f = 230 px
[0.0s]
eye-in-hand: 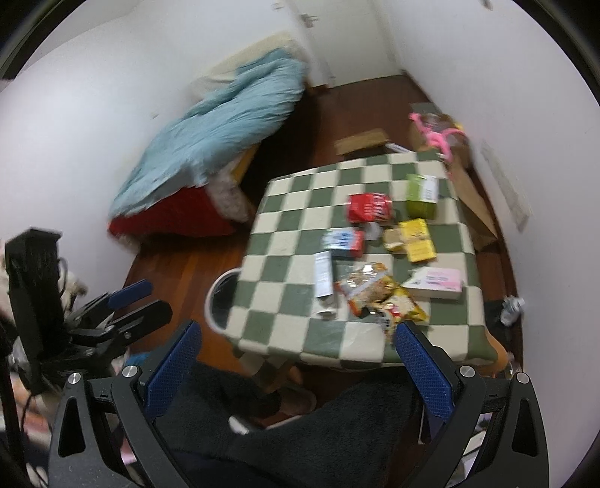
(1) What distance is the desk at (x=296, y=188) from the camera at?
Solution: About 70.6 centimeters.
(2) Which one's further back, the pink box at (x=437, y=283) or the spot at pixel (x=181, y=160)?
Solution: I think the spot at pixel (x=181, y=160).
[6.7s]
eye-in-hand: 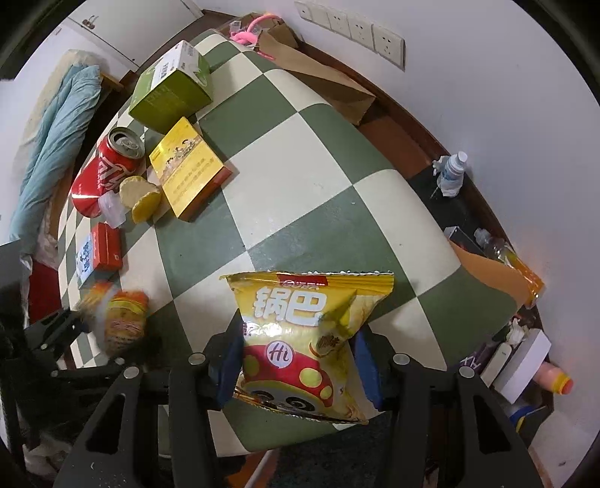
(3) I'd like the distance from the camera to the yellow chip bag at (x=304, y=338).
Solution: Its depth is about 9.0 centimeters.
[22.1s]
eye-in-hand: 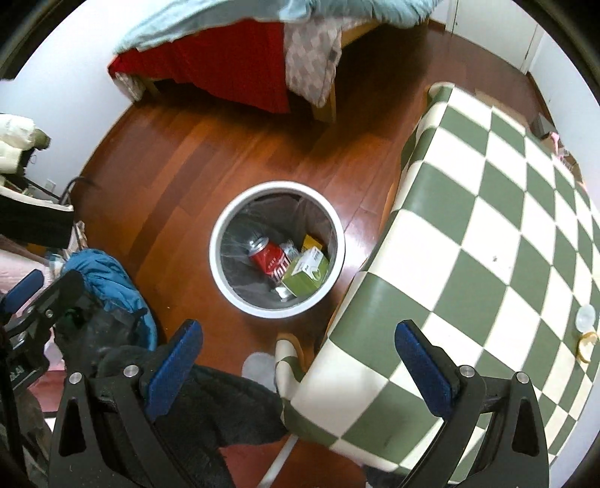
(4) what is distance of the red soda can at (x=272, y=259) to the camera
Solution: 54.3 centimeters from the camera.
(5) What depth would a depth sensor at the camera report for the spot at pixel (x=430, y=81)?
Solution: 80.5 centimeters from the camera.
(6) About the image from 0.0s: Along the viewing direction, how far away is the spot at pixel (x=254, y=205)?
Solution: Depth: 150.0 centimeters.
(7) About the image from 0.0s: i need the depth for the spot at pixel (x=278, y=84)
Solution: Depth: 144.7 centimeters.
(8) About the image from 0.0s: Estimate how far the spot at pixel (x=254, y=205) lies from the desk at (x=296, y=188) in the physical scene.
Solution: About 85.2 centimeters.
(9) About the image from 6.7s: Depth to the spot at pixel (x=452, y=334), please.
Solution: Close to 10.9 centimeters.
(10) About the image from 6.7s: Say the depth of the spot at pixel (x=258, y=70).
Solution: Around 17.4 centimeters.
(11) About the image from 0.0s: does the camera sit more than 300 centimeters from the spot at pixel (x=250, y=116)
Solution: no
